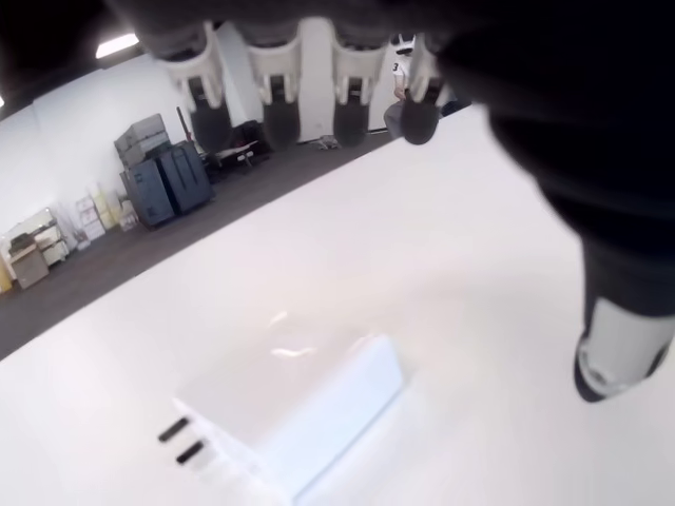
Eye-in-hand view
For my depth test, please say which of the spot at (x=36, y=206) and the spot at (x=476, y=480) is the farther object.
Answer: the spot at (x=36, y=206)
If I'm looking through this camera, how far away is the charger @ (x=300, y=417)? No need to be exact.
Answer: 0.12 metres
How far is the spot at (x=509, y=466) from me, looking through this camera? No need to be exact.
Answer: 0.11 metres
